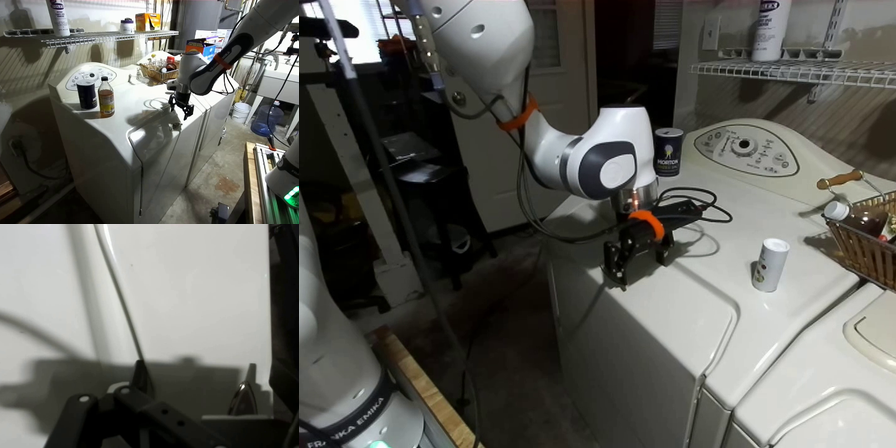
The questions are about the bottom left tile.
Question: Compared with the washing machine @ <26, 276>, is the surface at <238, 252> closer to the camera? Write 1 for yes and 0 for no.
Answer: 0

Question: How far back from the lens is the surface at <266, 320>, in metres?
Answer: The distance between the lens and the surface at <266, 320> is 0.16 metres.

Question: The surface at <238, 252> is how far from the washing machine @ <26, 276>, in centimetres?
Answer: The distance separating the washing machine @ <26, 276> and the surface at <238, 252> is roughly 13 centimetres.

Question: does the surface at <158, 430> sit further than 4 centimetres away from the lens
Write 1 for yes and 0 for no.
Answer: 1

